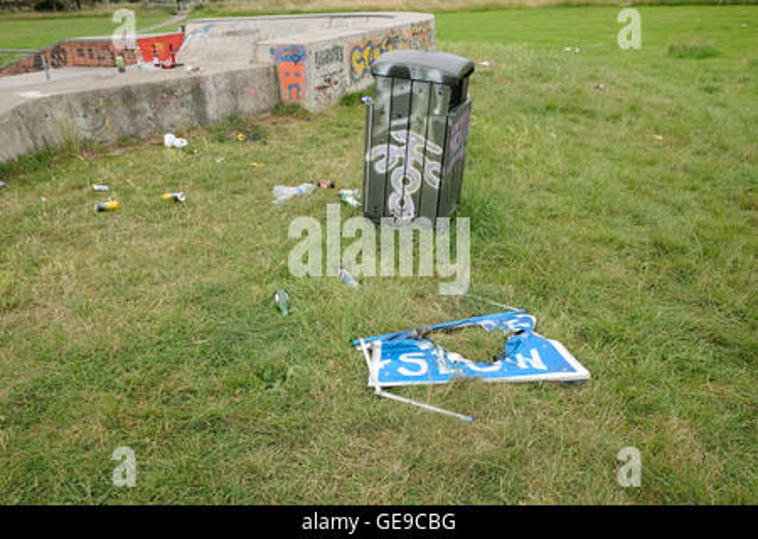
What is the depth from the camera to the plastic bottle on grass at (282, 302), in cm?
303.2
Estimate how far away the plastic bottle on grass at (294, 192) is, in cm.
456.6
